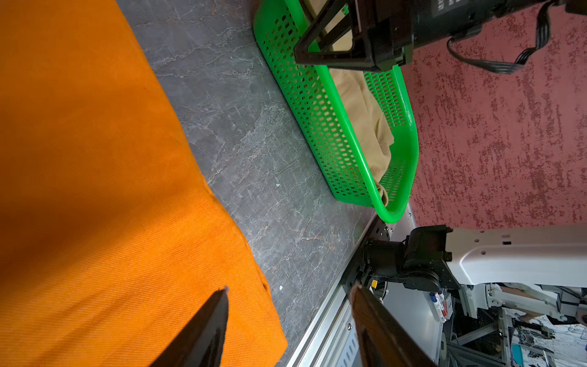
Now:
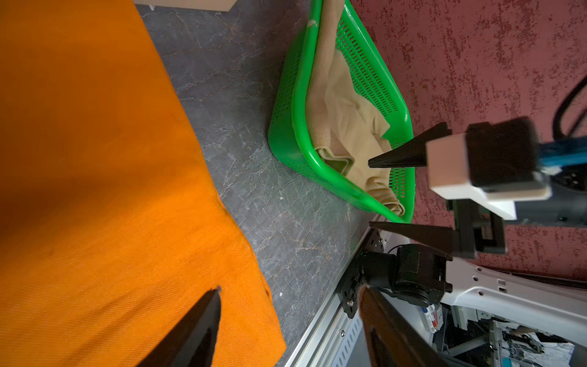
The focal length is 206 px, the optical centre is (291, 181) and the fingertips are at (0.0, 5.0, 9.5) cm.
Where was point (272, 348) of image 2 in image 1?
[271, 346]
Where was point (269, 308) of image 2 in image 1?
[267, 303]
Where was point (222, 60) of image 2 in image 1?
[205, 33]
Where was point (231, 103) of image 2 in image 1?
[217, 81]
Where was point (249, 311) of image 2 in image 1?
[245, 307]
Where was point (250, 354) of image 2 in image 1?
[247, 354]
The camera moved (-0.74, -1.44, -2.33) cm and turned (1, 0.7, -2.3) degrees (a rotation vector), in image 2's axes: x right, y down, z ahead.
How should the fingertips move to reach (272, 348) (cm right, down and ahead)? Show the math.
Match in image 1: (271, 346)
Lens distortion: small, but non-square pixels can throw off triangulation
Estimated depth ~ 23.1 cm
Right of the camera ~ -2.2 cm
Down from the camera ~ 17.6 cm
From the fingertips = (right, down, depth) - fingertips = (-2.2, 17.6, 23.1) - (0.0, 5.0, 9.5) = (-2.2, 12.6, 13.6) cm
Between the fingers? no
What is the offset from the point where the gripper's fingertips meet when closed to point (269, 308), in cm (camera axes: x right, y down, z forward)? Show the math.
Match in image 1: (267, 303)
Lens distortion: small
With the camera's turn undone = (267, 303) rotated by (-1, -0.7, 2.3) degrees = (259, 307)
Parallax in x = 259 - 269 = -10 px
Pixels from centre = 259 - 291 = -32 px
Depth = (focal length * move right - pixels from centre * move ahead) / parallax = (206 * (-0.74) - (-32) * (-2.33)) / (-10) = (-152.44 - 74.56) / (-10) = -227 / (-10) = 22.7 cm
Right of the camera ~ -2.5 cm
Down from the camera ~ 13.1 cm
From the fingertips = (right, down, depth) - fingertips = (-2.5, 13.1, 22.7) - (0.0, 5.0, 9.5) = (-2.5, 8.1, 13.2) cm
Between the fingers? no
